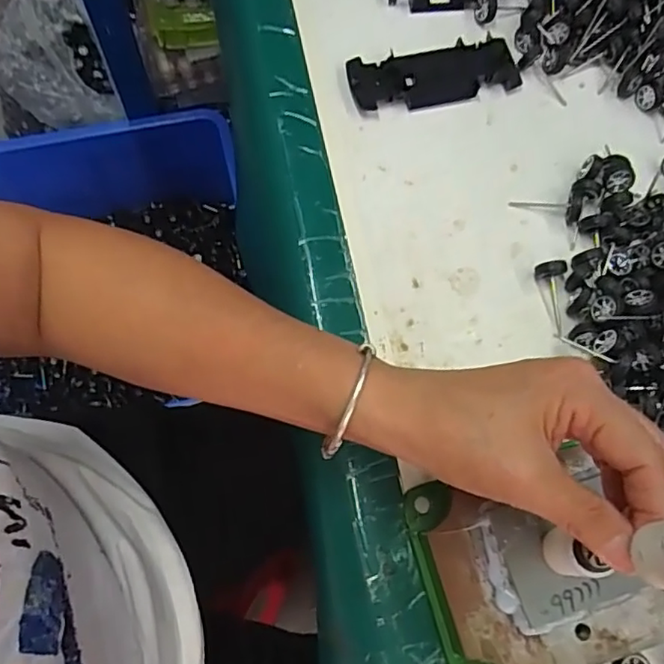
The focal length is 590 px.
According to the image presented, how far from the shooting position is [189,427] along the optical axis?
22.08 inches

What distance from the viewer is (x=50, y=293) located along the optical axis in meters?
0.284

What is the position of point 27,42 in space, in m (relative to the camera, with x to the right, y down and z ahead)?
(-0.548, -0.514, 1.116)

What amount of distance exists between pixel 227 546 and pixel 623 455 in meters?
0.438

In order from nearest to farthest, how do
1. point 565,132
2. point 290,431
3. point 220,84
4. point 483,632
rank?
point 483,632 < point 565,132 < point 290,431 < point 220,84

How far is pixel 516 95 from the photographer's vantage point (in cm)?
45.3

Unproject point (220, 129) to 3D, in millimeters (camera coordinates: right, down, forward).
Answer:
(-176, -315, 969)

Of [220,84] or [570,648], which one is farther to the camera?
[220,84]

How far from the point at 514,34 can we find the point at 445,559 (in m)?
0.390

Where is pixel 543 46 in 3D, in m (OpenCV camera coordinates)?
(0.158, -0.210, 0.460)

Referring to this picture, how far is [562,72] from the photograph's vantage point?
1.507ft

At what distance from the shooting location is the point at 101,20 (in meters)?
0.803

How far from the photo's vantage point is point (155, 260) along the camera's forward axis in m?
0.305

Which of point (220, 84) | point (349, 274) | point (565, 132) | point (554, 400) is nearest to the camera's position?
point (554, 400)

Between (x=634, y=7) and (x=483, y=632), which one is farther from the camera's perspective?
(x=634, y=7)

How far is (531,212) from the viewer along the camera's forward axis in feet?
1.364

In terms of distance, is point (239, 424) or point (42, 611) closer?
point (42, 611)

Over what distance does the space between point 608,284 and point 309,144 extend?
221mm

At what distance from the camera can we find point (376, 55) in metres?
0.449

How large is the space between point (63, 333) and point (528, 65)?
1.243ft

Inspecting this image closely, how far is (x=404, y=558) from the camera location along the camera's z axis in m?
0.331

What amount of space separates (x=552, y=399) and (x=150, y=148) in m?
0.890

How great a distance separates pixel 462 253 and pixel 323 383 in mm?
180
